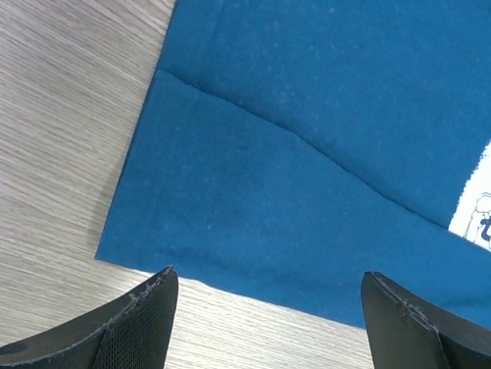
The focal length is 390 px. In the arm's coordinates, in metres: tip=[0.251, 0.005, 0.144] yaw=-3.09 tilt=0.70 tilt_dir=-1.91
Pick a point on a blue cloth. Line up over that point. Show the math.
Blue cloth: at (316, 126)
Where the gripper would land: (216, 210)
Gap right in the picture ≈ 0.073 m
Gap up in the picture ≈ 0.057 m
Picture right, in the arm's axes = (cos(yaw), sin(yaw)) = (cos(-3.09), sin(-3.09)) = (-0.999, -0.052)
Picture up, in the arm's axes = (-sin(yaw), cos(yaw)) = (0.052, -0.999)
Move = gap right * picture right + gap up * picture up = 0.073 * (-0.999, -0.052) + 0.057 * (0.052, -0.999) = (-0.070, -0.061) m
New position = tip + move = (0.251, 0.005) + (-0.070, -0.061) = (0.181, -0.056) m
Distance to move = sqrt((-0.070)^2 + (-0.061)^2) = 0.093 m
Lined up before the move (within 0.02 m)? 0.093 >= 0.02, so no
